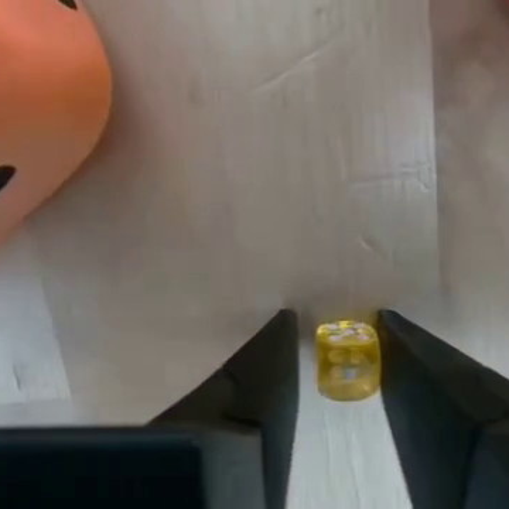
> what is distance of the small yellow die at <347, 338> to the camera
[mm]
93 mm
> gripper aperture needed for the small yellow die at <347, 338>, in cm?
1.3 cm
